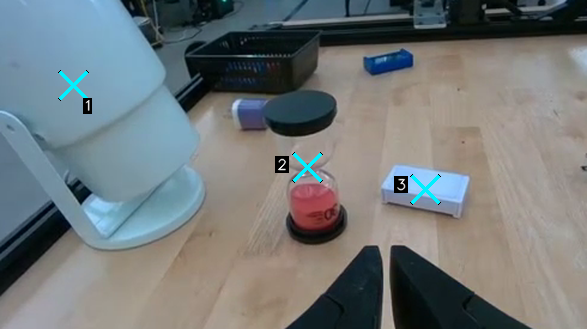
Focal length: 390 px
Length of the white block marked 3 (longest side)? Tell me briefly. About 0.063 m, I think.
